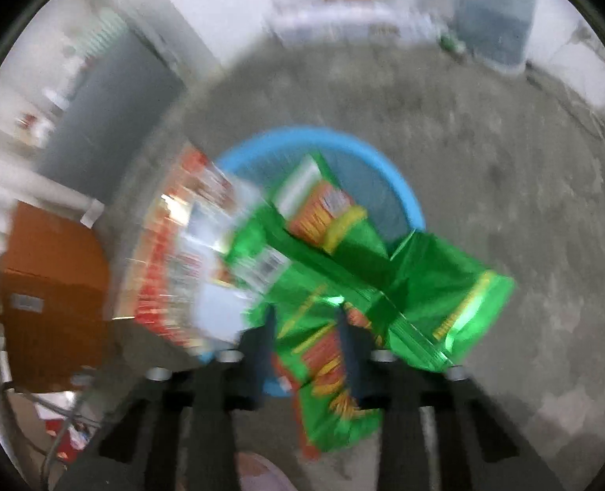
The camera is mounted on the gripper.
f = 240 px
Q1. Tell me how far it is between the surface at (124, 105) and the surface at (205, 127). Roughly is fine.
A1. Roughly 38 centimetres.

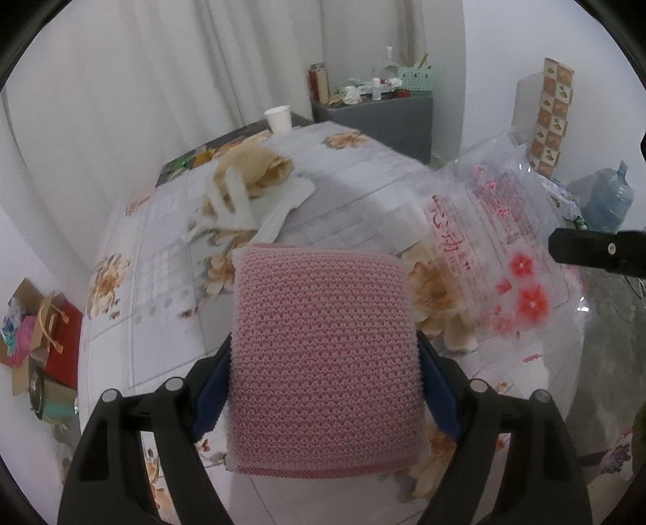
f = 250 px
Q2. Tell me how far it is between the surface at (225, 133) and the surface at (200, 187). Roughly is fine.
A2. Roughly 58 centimetres.

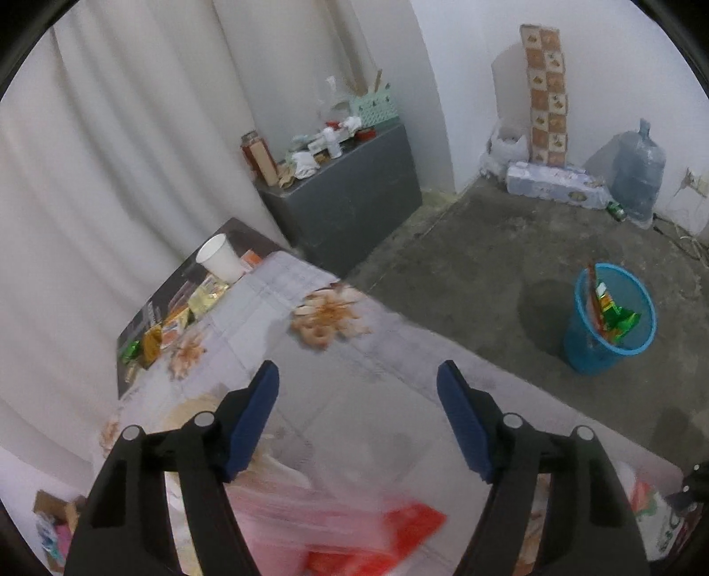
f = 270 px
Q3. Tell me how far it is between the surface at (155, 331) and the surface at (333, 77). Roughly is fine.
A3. Roughly 99 centimetres.

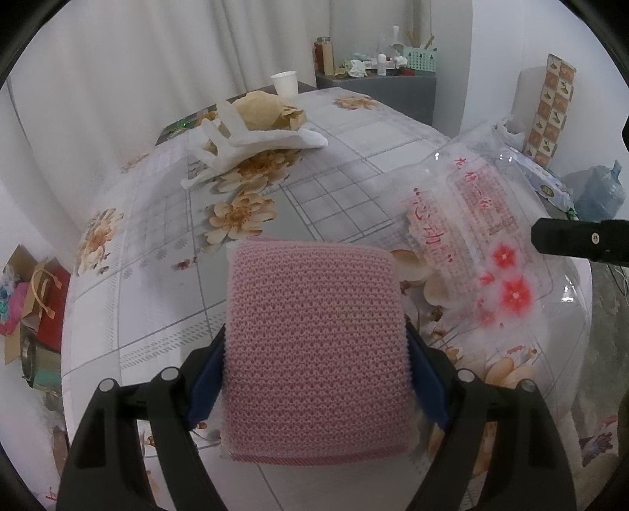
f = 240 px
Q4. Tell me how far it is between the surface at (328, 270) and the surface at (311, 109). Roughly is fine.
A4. Roughly 38 centimetres.

